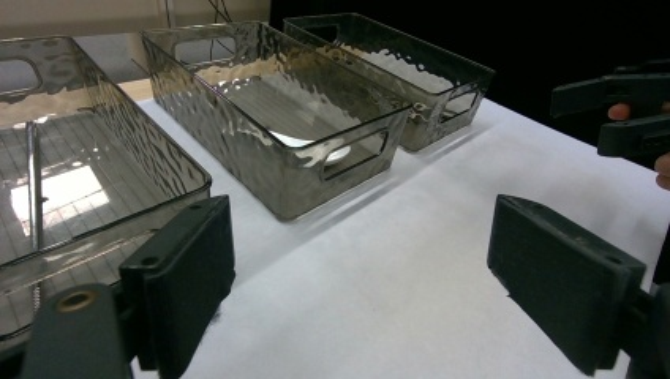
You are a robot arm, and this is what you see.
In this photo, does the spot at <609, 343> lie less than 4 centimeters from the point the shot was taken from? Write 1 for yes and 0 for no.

0

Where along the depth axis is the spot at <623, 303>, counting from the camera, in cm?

6.3 centimeters.

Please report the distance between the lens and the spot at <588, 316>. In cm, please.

It's roughly 6.7 centimeters from the lens.

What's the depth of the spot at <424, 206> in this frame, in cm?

The depth is 33.5 centimeters.

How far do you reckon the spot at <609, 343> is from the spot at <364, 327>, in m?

Close to 0.178 meters.

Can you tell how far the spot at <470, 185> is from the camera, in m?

It's about 0.374 meters away.

